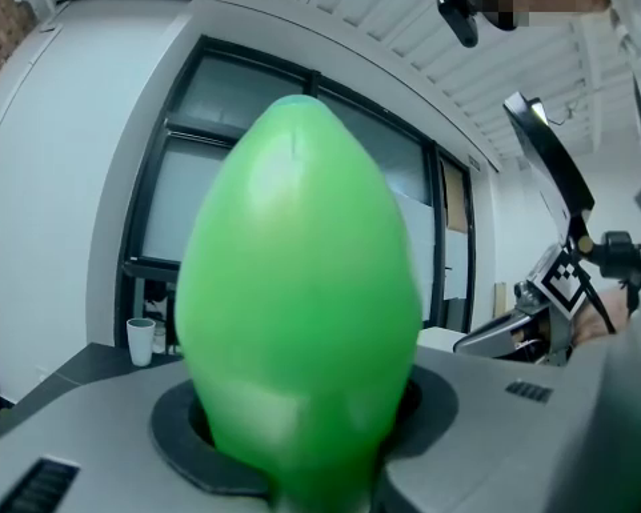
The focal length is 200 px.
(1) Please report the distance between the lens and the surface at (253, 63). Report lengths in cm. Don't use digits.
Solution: One hundred nine centimetres.
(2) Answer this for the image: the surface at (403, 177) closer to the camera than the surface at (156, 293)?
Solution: No.
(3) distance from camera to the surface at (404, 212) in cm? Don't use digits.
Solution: One hundred seventy-eight centimetres.
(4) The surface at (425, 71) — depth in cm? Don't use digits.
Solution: One hundred thirty-two centimetres.
